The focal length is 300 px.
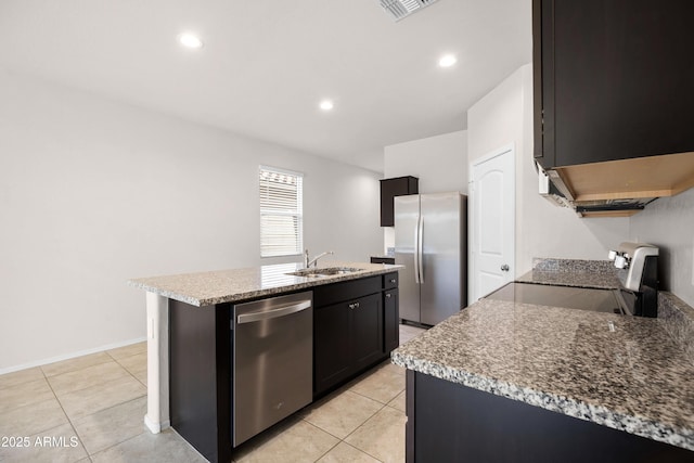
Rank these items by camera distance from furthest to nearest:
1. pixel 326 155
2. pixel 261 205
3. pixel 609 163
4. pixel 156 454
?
pixel 326 155
pixel 261 205
pixel 156 454
pixel 609 163

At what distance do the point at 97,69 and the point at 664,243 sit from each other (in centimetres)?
415

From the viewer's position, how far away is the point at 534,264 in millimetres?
2678

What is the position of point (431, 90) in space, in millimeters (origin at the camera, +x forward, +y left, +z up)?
(3221, -889, 1492)

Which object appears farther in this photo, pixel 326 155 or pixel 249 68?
pixel 326 155

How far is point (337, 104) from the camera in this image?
3.60 meters

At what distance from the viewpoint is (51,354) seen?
9.80 ft

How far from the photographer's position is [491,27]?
7.39 feet

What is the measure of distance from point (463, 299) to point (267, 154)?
143 inches

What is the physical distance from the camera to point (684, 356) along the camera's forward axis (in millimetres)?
744

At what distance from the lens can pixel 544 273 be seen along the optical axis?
2385 millimetres

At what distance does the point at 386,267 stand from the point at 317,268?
67 cm

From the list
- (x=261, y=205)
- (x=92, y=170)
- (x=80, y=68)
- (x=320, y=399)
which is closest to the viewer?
(x=320, y=399)

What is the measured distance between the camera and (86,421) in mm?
2025

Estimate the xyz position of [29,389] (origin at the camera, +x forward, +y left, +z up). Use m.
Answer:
(2.45, 2.55, -1.28)

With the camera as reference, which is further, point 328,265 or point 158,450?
point 328,265

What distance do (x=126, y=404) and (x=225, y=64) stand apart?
2.85m

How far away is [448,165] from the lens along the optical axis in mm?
4648

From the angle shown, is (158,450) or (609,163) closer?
(609,163)

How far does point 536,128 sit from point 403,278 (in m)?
3.64

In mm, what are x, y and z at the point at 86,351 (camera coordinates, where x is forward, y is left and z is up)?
(3182, 2727, -1258)

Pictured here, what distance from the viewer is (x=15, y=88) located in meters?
2.82

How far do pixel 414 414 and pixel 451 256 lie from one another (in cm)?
320
